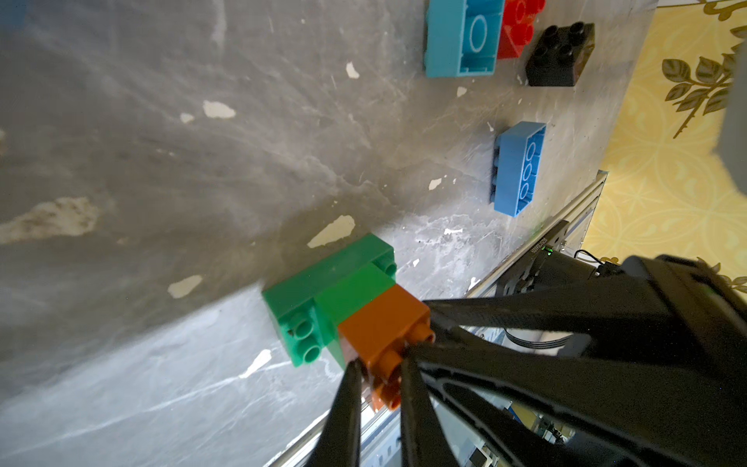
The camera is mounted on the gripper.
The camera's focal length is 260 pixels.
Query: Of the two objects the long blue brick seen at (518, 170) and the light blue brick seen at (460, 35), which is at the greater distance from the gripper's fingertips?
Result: The long blue brick.
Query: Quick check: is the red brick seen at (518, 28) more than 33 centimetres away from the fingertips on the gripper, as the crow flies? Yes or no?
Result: No.
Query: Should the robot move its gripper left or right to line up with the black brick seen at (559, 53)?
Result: Right.
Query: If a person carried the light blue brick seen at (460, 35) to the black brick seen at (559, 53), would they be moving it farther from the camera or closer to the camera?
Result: Farther.
